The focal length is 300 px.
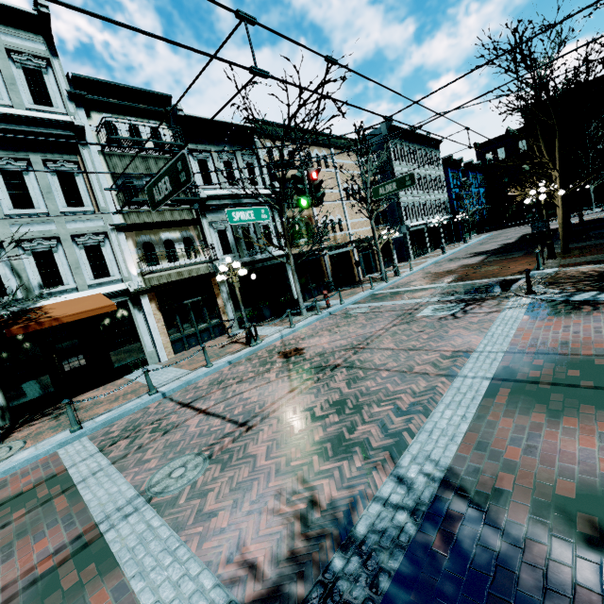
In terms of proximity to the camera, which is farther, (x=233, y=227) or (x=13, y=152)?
(x=233, y=227)

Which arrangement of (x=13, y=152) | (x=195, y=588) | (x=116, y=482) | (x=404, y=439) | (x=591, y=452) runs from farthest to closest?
(x=13, y=152) → (x=116, y=482) → (x=404, y=439) → (x=591, y=452) → (x=195, y=588)

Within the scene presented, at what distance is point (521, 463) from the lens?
12.0 ft

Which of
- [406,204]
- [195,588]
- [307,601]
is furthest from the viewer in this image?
[406,204]

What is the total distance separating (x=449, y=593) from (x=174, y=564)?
293 centimetres

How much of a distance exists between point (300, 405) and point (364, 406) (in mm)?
1439

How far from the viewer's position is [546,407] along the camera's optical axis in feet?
14.9

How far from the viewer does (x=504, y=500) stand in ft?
10.7

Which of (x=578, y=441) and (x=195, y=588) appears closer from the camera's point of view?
(x=195, y=588)

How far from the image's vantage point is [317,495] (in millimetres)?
3961

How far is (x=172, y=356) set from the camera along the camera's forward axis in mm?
13977

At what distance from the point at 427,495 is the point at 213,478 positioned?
127 inches

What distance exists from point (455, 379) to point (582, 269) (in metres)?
9.65

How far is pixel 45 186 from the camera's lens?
11.5m

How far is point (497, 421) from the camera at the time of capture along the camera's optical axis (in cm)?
450

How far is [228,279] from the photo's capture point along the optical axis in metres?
16.6

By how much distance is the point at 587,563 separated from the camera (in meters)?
2.53

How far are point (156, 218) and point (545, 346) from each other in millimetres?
15221

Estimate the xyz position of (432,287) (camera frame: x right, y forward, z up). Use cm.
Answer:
(674, 1558, 75)

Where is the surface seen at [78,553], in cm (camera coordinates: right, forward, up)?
(-295, 399, -332)

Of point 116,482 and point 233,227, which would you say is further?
point 233,227

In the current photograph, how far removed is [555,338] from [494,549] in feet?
18.4

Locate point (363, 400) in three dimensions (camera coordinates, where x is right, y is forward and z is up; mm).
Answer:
(1244, 6078, -1985)
